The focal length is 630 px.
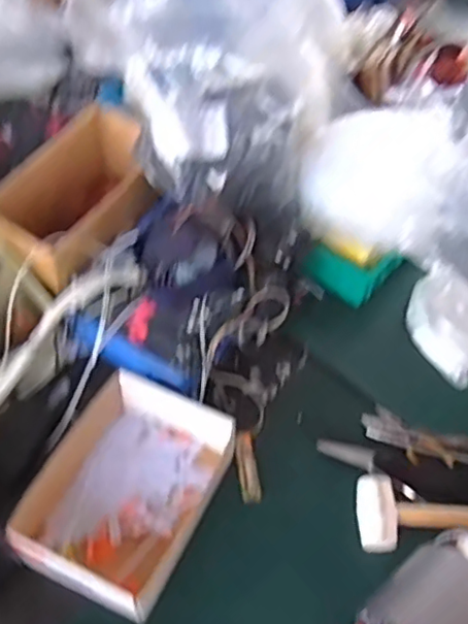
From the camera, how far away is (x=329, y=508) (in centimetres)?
75.6

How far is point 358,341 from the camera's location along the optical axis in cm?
96.0

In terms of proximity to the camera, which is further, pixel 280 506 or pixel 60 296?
pixel 60 296

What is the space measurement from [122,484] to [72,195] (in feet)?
1.373

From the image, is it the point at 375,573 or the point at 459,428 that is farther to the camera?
the point at 459,428

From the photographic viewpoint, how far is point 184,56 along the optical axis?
87.7 centimetres

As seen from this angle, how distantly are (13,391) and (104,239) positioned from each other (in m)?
0.238

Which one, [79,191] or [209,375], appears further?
[79,191]

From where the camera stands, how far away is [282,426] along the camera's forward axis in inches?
32.35

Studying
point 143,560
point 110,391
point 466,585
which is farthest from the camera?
point 110,391

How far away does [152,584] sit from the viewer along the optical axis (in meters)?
0.673

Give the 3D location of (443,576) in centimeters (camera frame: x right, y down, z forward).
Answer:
(21.4, 26.8, 61.2)

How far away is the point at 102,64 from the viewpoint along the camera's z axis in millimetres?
1300

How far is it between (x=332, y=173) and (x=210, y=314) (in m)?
0.282

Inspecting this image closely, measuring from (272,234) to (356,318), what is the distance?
206mm

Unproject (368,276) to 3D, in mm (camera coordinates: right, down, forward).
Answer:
(198, -49, 946)

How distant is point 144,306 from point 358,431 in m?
0.327

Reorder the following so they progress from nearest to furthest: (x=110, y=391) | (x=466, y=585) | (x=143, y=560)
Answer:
(x=466, y=585)
(x=143, y=560)
(x=110, y=391)

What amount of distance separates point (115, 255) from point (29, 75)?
0.542m

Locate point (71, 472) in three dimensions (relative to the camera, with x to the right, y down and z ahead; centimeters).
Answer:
(-21.5, 21.3, 81.3)

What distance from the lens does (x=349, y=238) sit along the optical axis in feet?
3.019

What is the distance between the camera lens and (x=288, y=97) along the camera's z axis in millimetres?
930

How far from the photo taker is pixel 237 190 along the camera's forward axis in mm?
857
